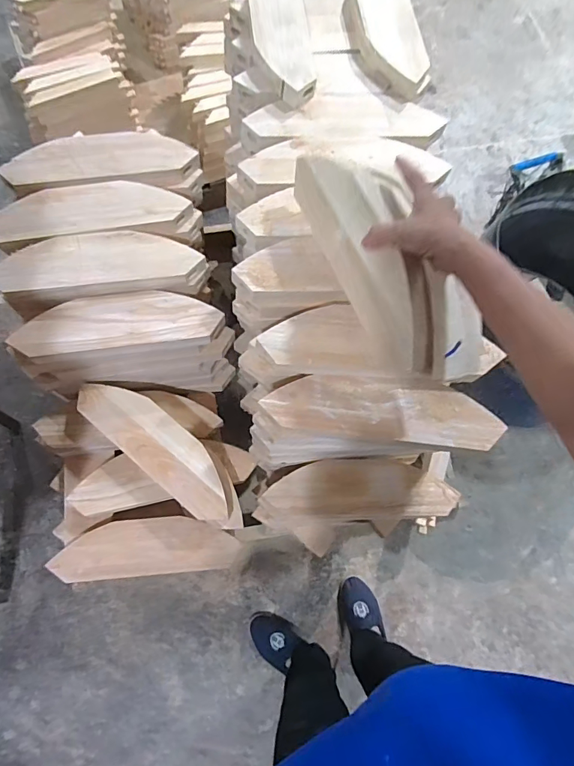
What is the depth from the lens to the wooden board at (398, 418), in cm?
59.5
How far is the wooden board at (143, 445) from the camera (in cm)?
71.6
